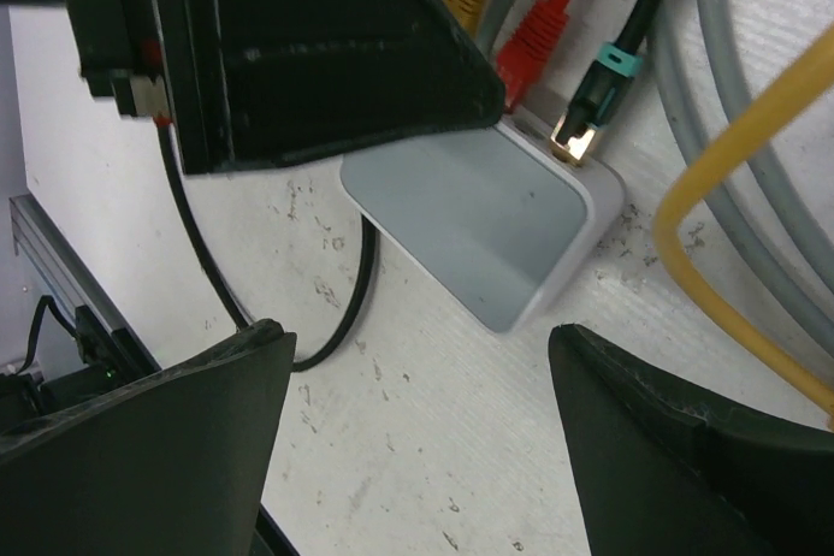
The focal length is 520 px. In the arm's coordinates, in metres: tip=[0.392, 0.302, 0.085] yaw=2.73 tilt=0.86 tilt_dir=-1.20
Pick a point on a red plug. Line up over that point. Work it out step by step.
Red plug: at (527, 51)
Where the gripper would land: (504, 287)
Error right in the image ≈ 0.000 m
Error up in the image ≈ 0.078 m
Image right, in the arm's axes = (cos(yaw), sin(yaw)) = (cos(2.73), sin(2.73)) = (-0.916, 0.400)
Image up, in the arm's axes = (-sin(yaw), cos(yaw)) = (-0.400, -0.916)
Move = error right × image right + error up × image up = 0.000 × (-0.916, 0.400) + 0.078 × (-0.400, -0.916) = (-0.031, -0.071) m
Target = tip + move = (0.392, 0.302) + (-0.031, -0.071) = (0.361, 0.231) m
Distance to move = √((-0.031)² + (-0.071)²) = 0.077 m
Lined up to begin with (within 0.02 m)? 0.077 ≥ 0.02, so no
